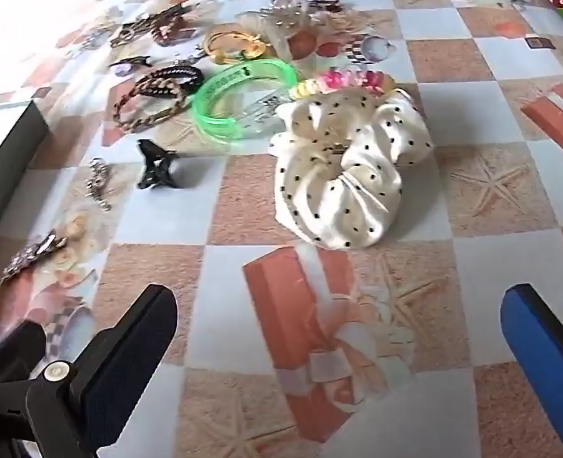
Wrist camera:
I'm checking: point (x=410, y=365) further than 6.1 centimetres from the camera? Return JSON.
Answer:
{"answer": true}
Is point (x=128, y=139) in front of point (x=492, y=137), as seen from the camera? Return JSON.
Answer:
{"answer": false}
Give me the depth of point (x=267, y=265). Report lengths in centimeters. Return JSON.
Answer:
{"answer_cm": 19.4}
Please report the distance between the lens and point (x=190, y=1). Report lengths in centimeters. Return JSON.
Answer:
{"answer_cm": 42.4}
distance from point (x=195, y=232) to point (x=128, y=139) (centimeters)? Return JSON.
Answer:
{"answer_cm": 11.5}
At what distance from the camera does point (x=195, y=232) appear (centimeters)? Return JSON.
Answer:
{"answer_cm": 21.4}
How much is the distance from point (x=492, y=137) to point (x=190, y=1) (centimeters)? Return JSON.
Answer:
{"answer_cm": 40.7}
